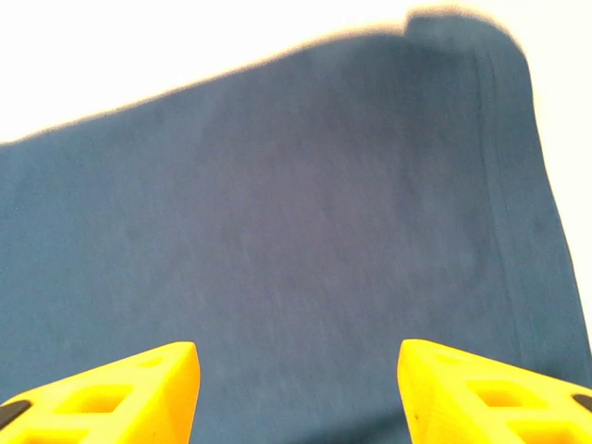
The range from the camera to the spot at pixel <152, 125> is 0.207m.
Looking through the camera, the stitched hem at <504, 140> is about 0.160m away.
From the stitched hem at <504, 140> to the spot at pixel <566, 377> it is 0.108m.
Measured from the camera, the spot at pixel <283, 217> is 0.189m away.
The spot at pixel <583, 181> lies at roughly 0.153m from the camera.
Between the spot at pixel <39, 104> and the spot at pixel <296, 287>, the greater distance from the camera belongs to the spot at pixel <39, 104>.
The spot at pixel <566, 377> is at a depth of 0.159m.
